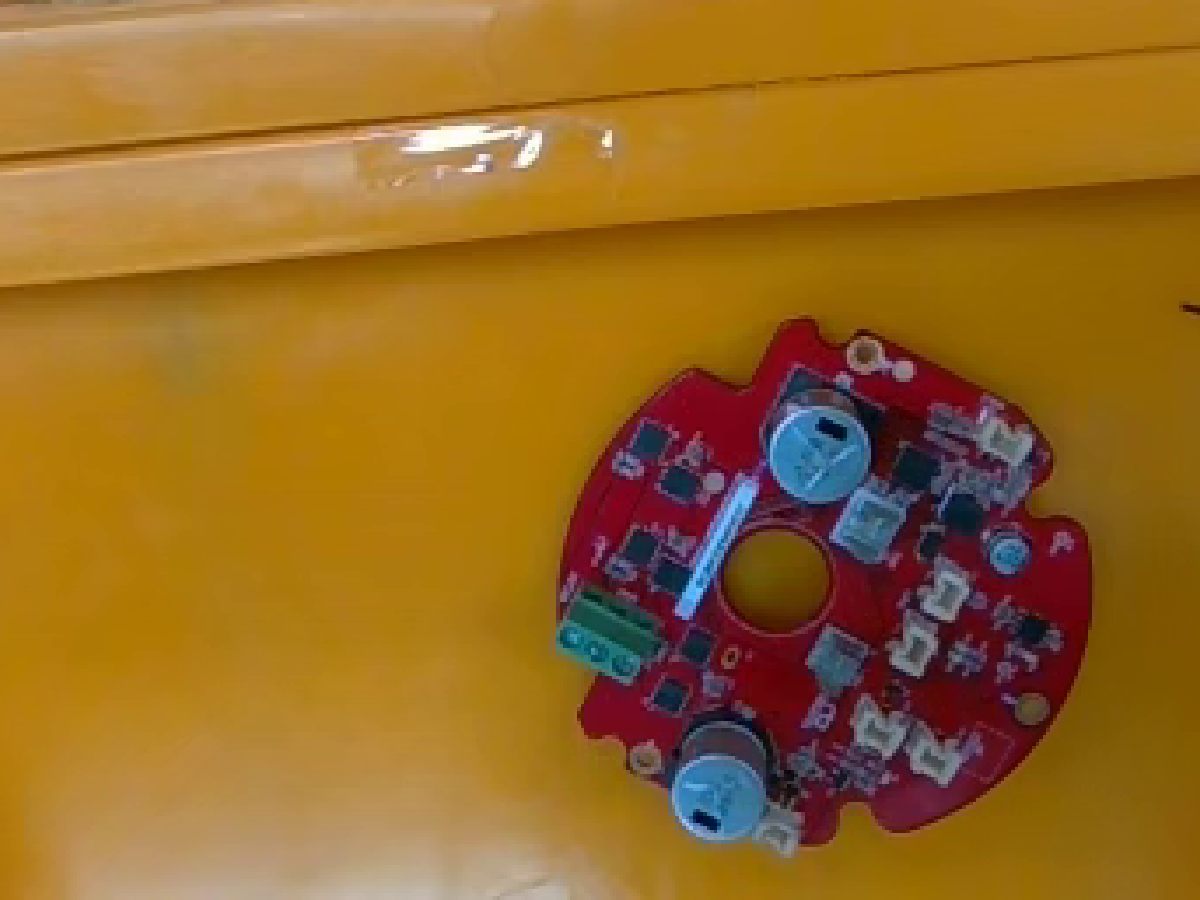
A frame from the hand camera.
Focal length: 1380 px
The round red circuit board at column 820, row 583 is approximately 93 millimeters in width.
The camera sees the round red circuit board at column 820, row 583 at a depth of 247 millimeters.
